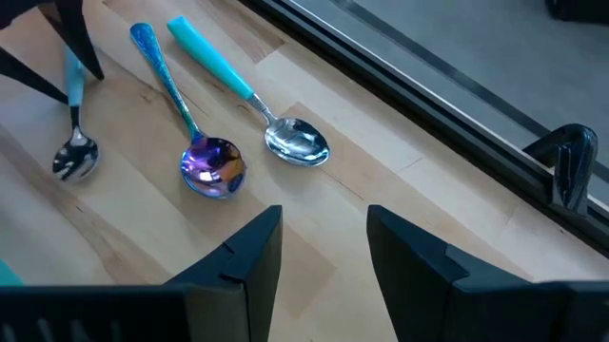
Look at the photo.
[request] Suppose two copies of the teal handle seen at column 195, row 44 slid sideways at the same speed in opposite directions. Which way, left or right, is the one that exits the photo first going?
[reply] Left.
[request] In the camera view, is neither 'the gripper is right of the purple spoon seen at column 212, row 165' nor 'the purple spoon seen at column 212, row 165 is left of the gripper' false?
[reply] Yes.
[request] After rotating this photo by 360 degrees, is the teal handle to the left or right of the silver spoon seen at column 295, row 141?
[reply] Left.
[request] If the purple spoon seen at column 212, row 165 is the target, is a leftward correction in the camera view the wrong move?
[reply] No.
